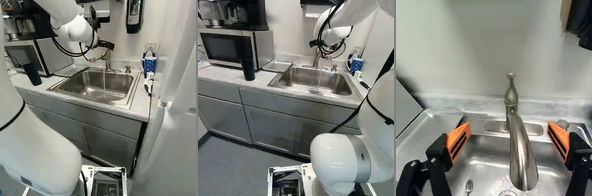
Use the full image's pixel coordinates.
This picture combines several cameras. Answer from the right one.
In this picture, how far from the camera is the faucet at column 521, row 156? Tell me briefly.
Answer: 6.1 inches or so.
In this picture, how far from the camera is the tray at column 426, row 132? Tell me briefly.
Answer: 18.8 inches or so.
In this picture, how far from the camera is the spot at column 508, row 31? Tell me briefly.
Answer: 11.5 inches or so.
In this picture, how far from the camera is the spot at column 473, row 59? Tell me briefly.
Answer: 14.9 inches or so.
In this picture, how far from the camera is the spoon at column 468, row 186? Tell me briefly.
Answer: 17.6 inches or so.
